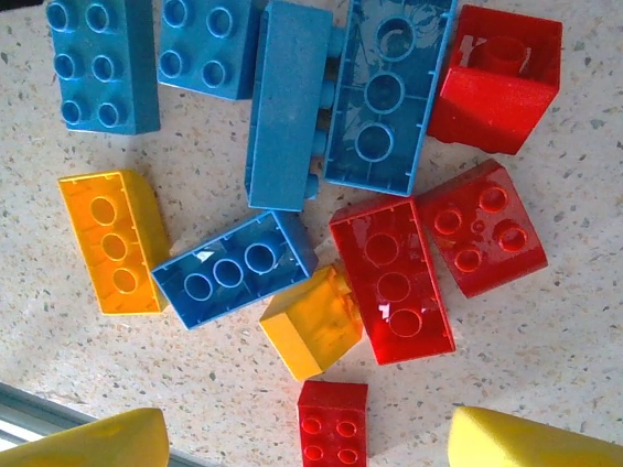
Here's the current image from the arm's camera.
**Question:** Moving the long red lego at [378, 234] toward the small red lego at [476, 217]: is that a move to the left or to the right in this view?
**Answer:** Right.

**Question:** Which side of the frame must the mid-blue brick at [398, 39] be shifted toward so it is in line with the gripper?
**Answer:** Left.

**Question:** Which vertical image direction gets the gripper lined up with the long red lego at [378, 234]?
**Answer:** Up.

**Question:** For moving the small red lego at [476, 217] to the mid-blue brick at [398, 39], state the direction in the image: up or down.
**Answer:** Up.

**Question:** With a forward move of 0.1 m, do the fingertips end up beyond where they'd be level with the long red lego at [378, 234]? Answer yes or no.
**Answer:** Yes.

